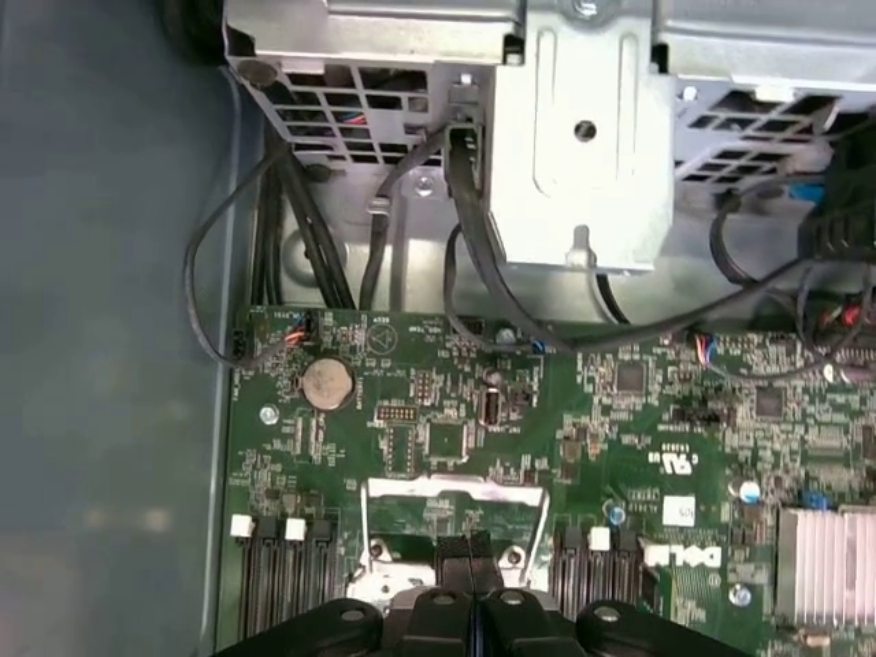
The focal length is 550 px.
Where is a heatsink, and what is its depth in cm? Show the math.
Location: (826, 568)
Endpoints: (825, 512), (825, 626)
Apparent span = 626 − 512 = 114 px
Actual span ≈ 4.5 cm
Distance from the camera = focal length × actual span / apparent span = 550 × 4.5 / 114 = 21.7 cm
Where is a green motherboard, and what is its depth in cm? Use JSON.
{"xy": [631, 475], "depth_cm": 22.1}
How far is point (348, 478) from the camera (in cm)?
22.0
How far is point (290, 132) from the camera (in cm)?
19.9
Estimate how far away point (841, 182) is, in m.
0.169
